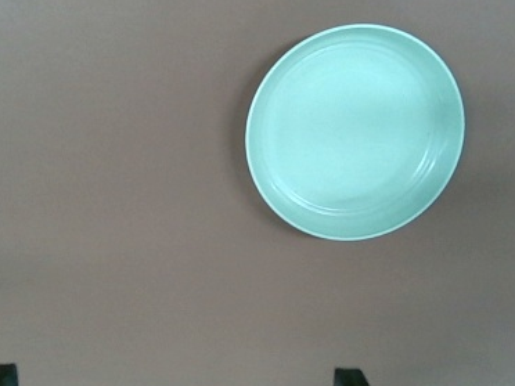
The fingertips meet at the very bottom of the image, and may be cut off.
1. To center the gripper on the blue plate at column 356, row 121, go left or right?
right
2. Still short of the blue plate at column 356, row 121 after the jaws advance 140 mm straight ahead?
Yes
